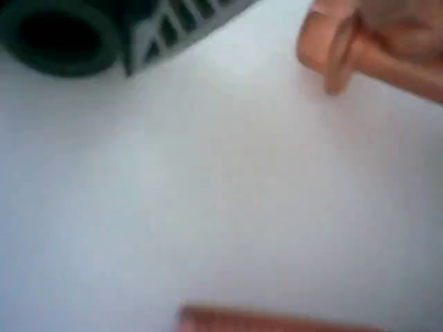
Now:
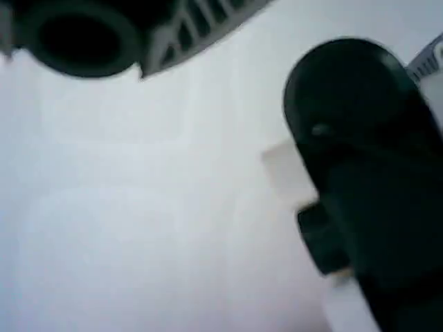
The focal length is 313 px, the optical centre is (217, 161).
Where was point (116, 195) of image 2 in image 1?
[129, 244]
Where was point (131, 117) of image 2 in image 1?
[178, 135]
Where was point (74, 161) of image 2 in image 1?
[58, 183]
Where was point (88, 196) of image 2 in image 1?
[80, 236]
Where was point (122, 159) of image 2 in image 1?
[147, 197]
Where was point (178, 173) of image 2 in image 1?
[242, 236]
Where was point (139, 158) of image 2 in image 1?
[179, 202]
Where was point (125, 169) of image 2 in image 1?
[151, 212]
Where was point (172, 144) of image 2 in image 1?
[243, 194]
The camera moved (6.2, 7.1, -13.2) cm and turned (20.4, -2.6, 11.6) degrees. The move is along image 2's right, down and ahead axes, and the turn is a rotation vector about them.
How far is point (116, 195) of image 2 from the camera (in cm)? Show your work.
Match in image 1: (129, 244)
Lens distortion: small
Without the rotation = (129, 244) rotated by (-20.4, 2.6, -11.6) degrees = (163, 399)
Disparity in y = 399 - 195 = 204 px
Pixels from centre = 399 - 161 = 238 px
Depth = (focal length * move down - pixels from centre * move ahead) / disparity = (313 * 7.1 - 238 * (-13.2)) / 204 = (2222.3 - (-3141.6)) / 204 = 5363.9 / 204 = 26.3 cm
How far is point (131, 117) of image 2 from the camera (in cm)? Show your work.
Match in image 1: (178, 135)
Lens distortion: small
Without the rotation = (178, 135) rotated by (-20.4, 2.6, -11.6) degrees = (198, 255)
Disparity in y = 255 - 117 = 138 px
Pixels from centre = 255 - 161 = 94 px
Depth = (focal length * move down - pixels from centre * move ahead) / disparity = (313 * 7.1 - 94 * (-13.2)) / 138 = (2222.3 - (-1240.8)) / 138 = 3463.1 / 138 = 25.1 cm
